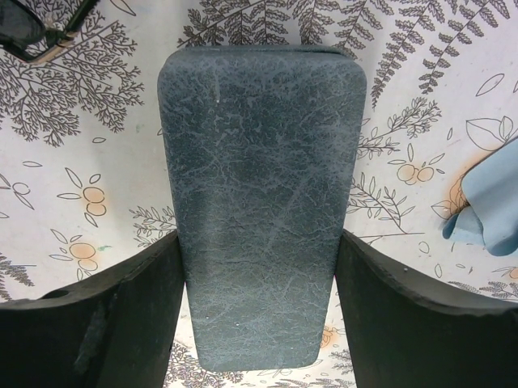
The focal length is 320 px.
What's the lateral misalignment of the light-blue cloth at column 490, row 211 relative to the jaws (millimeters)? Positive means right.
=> 117
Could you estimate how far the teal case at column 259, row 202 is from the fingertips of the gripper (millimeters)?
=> 37
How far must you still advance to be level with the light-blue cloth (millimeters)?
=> 15
